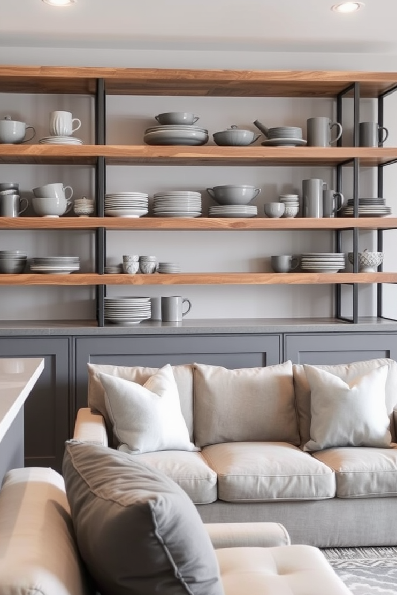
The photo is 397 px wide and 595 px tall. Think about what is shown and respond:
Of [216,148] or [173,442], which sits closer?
[173,442]

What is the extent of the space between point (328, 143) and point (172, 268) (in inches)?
44.8

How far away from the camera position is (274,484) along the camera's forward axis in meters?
2.81

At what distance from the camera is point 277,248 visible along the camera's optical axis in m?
4.18

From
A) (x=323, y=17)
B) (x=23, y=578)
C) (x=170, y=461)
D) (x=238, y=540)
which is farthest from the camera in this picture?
(x=323, y=17)

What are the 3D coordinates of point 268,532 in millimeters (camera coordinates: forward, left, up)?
(1981, -196, -659)

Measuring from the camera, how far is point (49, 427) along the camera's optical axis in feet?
11.9

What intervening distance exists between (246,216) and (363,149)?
74 cm

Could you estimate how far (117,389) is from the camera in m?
2.92

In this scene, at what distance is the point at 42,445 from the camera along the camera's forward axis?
365 centimetres

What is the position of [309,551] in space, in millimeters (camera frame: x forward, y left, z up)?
(1910, -298, -684)

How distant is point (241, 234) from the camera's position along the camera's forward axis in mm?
4155

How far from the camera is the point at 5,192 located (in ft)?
12.3

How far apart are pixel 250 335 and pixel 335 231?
940 millimetres

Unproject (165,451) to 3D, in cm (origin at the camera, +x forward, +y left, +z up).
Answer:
(302, 14, -66)

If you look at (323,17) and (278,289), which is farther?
(278,289)

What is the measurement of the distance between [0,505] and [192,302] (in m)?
2.74

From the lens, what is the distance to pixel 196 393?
3302 millimetres

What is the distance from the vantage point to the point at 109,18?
3.47m

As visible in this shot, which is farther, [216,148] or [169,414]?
[216,148]

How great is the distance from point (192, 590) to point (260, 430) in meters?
2.04

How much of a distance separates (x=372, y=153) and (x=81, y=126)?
166 centimetres

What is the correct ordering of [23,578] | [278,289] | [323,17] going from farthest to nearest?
[278,289], [323,17], [23,578]
